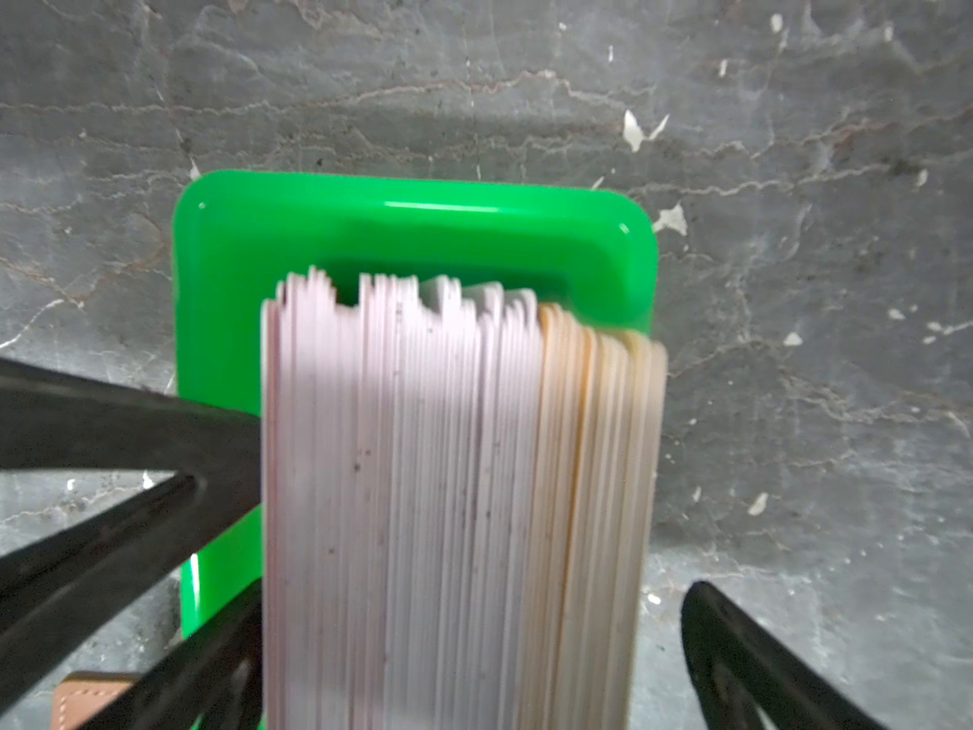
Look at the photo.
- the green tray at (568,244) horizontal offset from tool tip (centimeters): 1.7 to the right
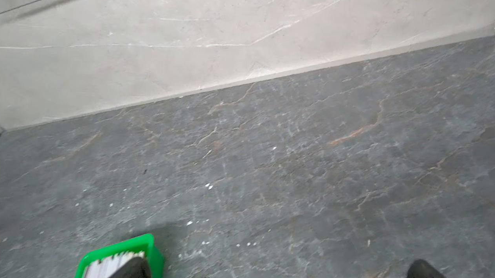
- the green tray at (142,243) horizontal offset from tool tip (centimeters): 15.5 to the left
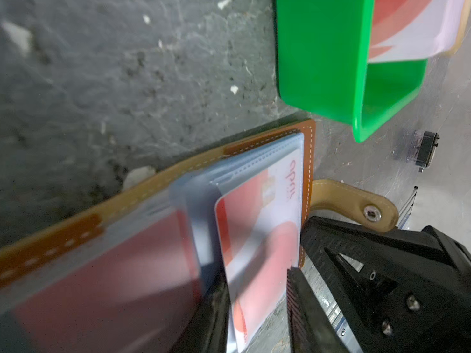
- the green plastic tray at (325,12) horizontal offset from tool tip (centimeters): 2.2 to the right
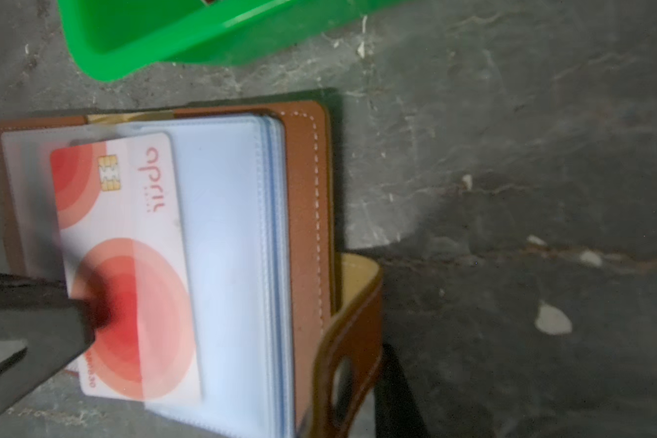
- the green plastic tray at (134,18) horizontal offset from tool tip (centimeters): 5.2 to the left
